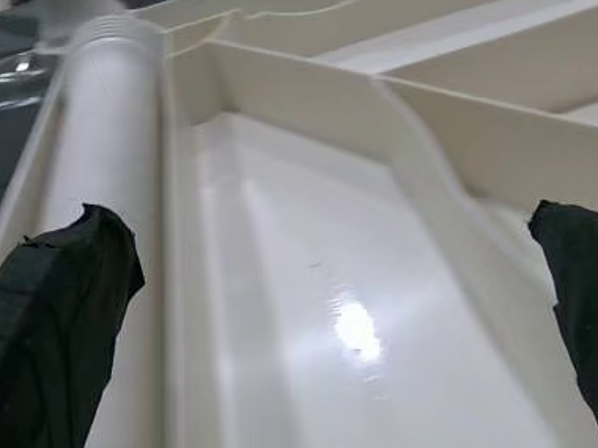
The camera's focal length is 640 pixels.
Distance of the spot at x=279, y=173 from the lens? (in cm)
about 24.6 cm
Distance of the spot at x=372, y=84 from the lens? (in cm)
about 21.4 cm
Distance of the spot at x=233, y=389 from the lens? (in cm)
about 16.9 cm
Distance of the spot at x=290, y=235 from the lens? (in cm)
about 21.5 cm
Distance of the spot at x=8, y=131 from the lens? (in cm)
about 35.1 cm
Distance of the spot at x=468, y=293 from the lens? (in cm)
about 17.3 cm
